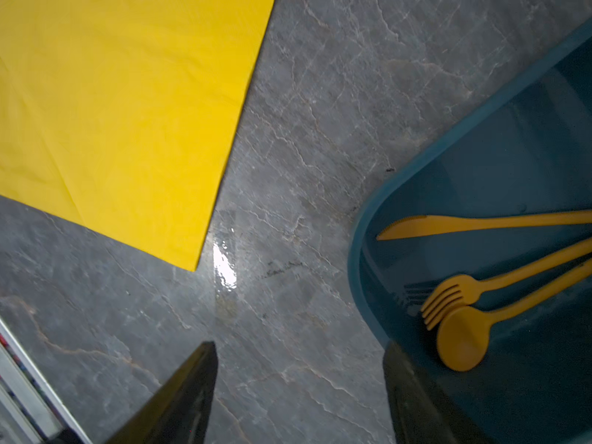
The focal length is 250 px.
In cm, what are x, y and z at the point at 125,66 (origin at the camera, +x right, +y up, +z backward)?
(-12.5, 10.7, -18.1)

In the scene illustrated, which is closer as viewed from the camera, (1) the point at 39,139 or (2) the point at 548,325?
(2) the point at 548,325

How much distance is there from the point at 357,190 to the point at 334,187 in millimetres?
17

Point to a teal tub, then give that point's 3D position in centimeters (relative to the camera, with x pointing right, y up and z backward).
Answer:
[555, 134], at (17.3, 5.5, -16.2)

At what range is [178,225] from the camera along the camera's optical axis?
20.0 centimetres

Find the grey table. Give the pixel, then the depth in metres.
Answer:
[305,134], 0.180 metres

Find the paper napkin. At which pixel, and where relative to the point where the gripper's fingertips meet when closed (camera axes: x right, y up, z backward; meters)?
[109, 115], offset (-0.142, 0.124, -0.093)

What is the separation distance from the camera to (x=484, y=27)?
0.514 feet

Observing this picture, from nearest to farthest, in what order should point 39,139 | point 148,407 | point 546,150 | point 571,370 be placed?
point 148,407 → point 571,370 → point 546,150 → point 39,139

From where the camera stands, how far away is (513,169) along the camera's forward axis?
0.554ft

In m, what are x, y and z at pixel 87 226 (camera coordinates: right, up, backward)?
(-0.171, -0.003, -0.207)

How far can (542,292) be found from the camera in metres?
0.17

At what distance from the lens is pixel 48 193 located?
0.673 ft

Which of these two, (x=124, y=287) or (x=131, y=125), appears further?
(x=124, y=287)

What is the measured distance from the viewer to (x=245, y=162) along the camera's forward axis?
7.37 inches

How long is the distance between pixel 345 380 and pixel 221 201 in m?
0.17

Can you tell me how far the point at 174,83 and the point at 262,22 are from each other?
75mm

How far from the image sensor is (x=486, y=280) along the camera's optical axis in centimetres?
18.2

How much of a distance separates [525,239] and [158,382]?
31.7 centimetres

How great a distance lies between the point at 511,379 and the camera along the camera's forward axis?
15.7 cm
